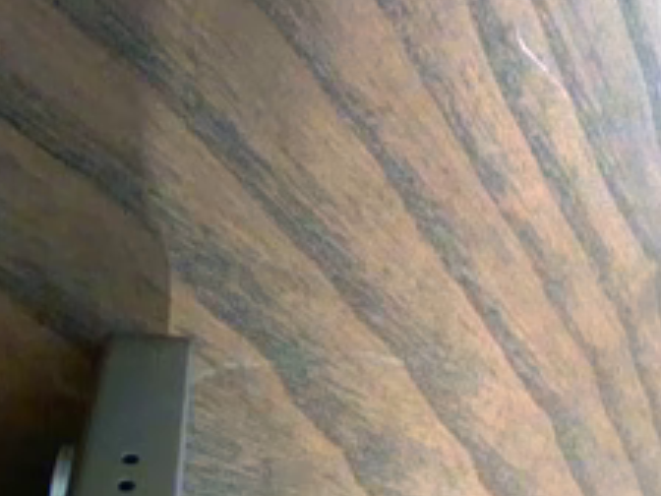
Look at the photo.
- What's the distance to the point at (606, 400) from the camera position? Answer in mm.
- 200 mm
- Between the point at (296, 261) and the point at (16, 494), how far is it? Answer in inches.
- 1.5 in
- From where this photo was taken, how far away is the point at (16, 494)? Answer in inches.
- 3.4 in
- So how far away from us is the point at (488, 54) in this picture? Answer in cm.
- 12.1 cm
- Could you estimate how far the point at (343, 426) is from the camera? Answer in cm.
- 12.9 cm
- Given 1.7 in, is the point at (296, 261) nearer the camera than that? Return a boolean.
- False
